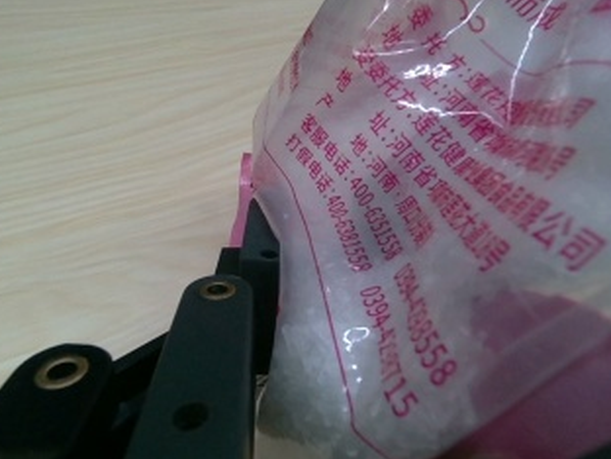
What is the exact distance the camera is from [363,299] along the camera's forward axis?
0.265 ft

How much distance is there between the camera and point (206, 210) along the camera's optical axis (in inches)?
8.14

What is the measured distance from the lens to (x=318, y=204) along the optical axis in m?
0.096

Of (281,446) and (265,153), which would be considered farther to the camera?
(265,153)

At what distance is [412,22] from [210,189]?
14.6 centimetres

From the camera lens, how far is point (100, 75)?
10.67 inches

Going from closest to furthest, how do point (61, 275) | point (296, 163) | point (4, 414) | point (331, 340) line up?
point (4, 414) → point (331, 340) → point (296, 163) → point (61, 275)

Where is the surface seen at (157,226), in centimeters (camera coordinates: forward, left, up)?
(19.7, 6.9, 0.1)

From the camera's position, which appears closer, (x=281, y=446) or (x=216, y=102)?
(x=281, y=446)

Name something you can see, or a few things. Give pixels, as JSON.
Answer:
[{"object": "bag", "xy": [484, 218]}]

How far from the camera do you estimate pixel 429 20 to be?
89 mm

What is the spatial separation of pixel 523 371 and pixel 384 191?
4.3 cm

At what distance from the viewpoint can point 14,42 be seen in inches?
11.26

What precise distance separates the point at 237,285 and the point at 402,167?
0.130 feet

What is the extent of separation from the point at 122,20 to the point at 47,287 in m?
0.242

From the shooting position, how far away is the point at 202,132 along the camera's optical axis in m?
0.246

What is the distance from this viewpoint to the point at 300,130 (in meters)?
0.107

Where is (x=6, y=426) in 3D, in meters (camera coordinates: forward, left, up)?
(0.048, 0.035, -0.023)
